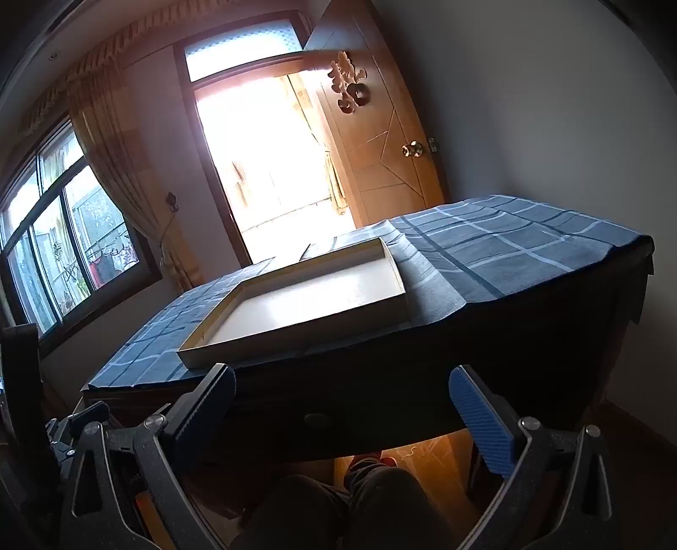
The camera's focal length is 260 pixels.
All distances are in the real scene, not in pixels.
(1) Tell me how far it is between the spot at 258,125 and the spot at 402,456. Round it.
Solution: 90 inches
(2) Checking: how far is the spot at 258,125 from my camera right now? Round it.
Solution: 67 inches
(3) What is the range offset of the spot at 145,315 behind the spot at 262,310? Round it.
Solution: 36 inches
